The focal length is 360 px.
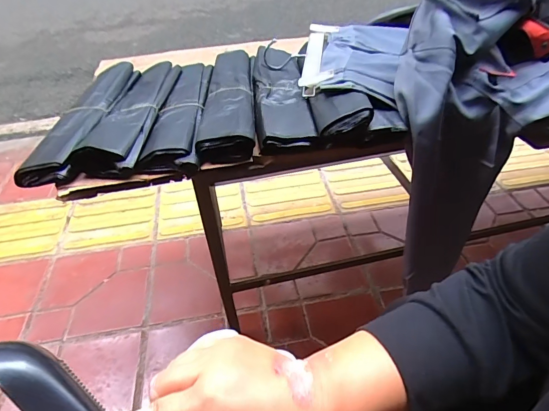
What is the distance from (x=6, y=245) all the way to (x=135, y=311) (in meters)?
0.556

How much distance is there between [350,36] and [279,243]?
630 mm

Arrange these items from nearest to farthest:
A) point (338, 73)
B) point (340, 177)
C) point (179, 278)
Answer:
point (338, 73) < point (179, 278) < point (340, 177)

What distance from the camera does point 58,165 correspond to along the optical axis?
50.2 cm

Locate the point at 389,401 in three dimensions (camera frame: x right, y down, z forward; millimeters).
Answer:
(86, 148, 270)

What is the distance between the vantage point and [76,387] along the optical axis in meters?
0.241

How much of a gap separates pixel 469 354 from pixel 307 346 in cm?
64.1

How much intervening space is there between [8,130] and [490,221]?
226.7 centimetres

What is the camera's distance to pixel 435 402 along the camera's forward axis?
28.4cm

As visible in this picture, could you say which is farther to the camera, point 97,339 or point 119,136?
point 97,339

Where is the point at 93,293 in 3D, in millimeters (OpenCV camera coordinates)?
(-518, 251, 1028)

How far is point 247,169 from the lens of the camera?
1.818 ft

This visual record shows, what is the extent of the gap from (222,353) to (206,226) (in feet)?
1.264

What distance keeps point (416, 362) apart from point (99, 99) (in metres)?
0.658

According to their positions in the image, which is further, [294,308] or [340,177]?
[340,177]

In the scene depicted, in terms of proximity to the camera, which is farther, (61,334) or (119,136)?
(61,334)

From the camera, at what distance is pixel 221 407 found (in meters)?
0.230

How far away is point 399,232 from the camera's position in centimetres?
116.5

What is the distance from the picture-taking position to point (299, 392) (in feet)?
0.845

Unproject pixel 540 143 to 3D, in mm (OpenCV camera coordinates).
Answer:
(421, -98, 569)

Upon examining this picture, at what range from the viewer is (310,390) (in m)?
0.261

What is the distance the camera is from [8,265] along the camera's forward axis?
1113 mm

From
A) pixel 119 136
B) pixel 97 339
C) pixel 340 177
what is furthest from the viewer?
pixel 340 177
